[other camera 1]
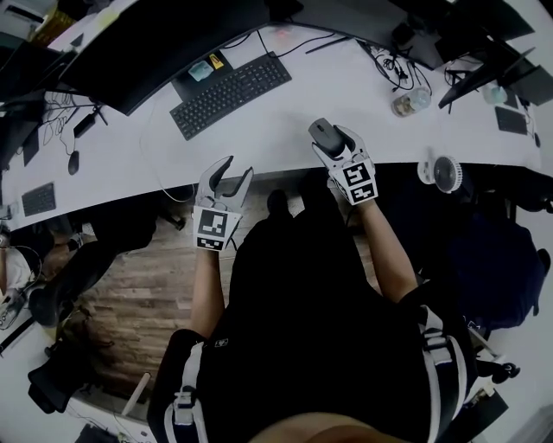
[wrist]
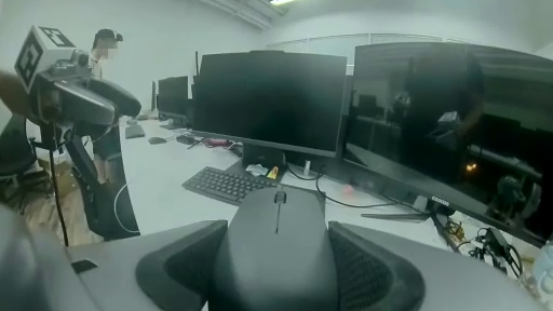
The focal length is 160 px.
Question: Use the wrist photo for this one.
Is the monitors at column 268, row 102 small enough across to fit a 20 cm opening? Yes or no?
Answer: No

